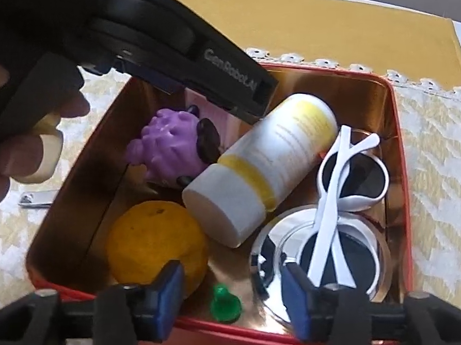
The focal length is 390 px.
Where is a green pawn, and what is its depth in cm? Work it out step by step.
Pixel: (224, 302)
Endpoints: (210, 301), (242, 306)
Size in pixels = √((242 − 210)² + (306 − 301)²) = 32 px
Real size ≈ 1.8 cm
Depth = focal length × real size / size in pixels = 390 × 1.8 / 32 = 21.9 cm
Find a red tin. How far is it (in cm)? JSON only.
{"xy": [396, 138], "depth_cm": 20.9}
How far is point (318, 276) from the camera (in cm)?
16.5
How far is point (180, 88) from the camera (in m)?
0.18
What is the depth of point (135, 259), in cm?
17.5
